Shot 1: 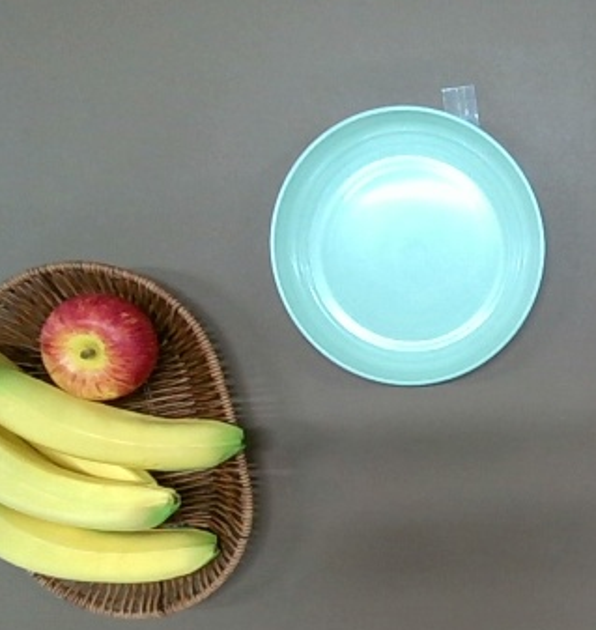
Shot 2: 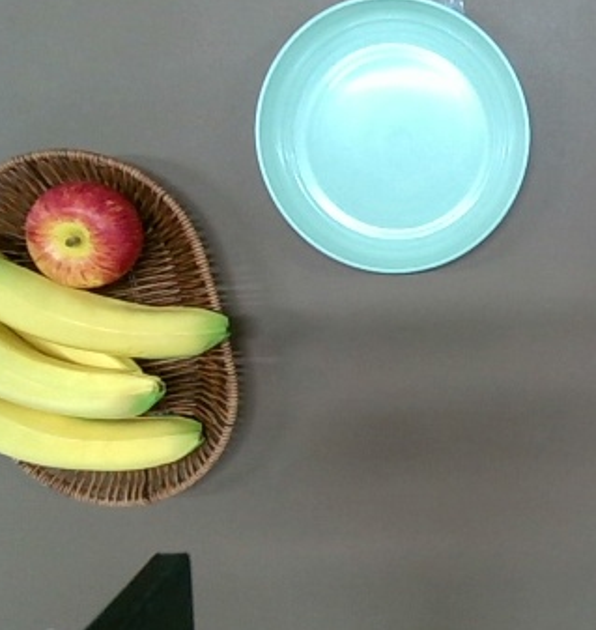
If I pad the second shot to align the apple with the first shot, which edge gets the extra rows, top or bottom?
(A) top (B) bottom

(A) top

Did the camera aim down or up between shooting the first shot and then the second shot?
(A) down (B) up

(A) down

